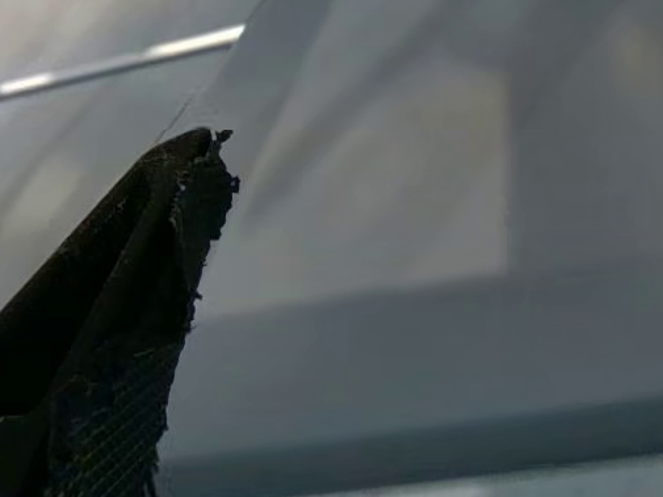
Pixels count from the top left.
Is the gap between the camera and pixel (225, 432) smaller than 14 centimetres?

no

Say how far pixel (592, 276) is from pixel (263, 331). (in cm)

11.9

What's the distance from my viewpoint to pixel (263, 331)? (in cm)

31.7

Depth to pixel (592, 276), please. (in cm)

27.6

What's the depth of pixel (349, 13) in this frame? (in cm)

55.5

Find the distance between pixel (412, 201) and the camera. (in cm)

35.0

